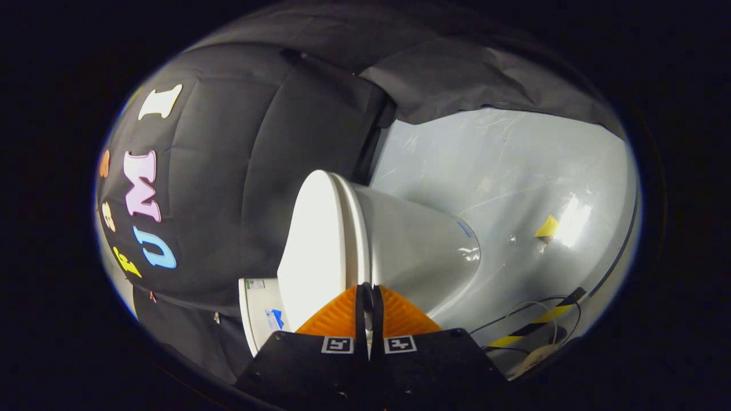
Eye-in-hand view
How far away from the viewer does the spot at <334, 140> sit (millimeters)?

I'd estimate 692 millimeters.

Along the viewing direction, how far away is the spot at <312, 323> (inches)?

Looks like 3 inches.

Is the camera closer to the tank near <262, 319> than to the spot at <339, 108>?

yes

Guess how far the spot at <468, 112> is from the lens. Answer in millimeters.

Its depth is about 410 millimeters.

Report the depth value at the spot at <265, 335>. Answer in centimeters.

Approximately 33 centimeters.

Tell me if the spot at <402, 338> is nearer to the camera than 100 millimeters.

yes

